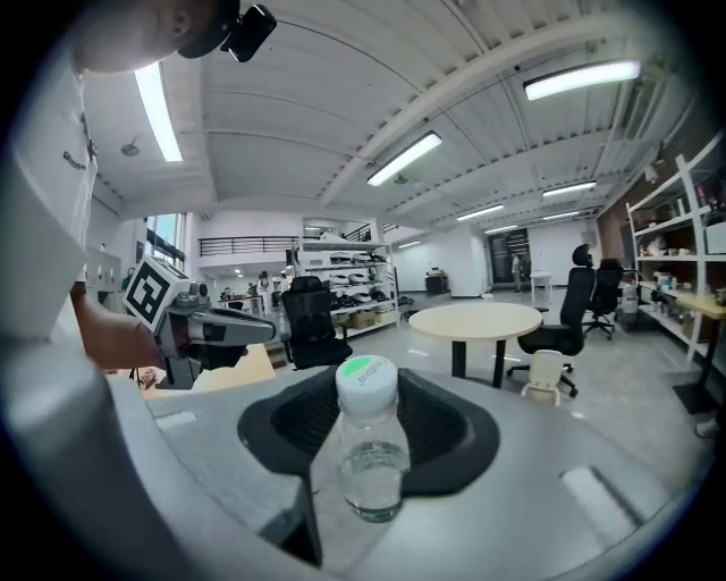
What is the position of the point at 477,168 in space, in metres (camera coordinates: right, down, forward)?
(1.770, -2.001, 2.217)

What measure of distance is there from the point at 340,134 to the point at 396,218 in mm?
2764

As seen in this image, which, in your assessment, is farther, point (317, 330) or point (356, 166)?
point (356, 166)

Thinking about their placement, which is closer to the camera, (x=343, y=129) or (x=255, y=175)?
(x=343, y=129)

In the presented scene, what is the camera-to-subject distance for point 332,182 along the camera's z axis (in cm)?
245.4

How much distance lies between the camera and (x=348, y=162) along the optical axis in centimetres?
203.9

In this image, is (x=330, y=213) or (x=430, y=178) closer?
(x=430, y=178)

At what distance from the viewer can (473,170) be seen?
2274mm

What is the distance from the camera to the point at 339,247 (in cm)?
314.4

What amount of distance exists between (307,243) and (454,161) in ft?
8.485

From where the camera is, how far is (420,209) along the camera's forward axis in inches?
155.37

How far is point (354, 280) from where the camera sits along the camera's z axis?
3.007m

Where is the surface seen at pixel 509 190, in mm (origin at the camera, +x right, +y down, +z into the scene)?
(3061, -2177, 2821)

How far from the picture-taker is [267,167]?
71.40 inches

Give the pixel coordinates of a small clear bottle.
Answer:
[371, 455]

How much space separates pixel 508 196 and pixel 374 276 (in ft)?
12.469

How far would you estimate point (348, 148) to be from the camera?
1.771 m

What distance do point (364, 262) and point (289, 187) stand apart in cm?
181.0
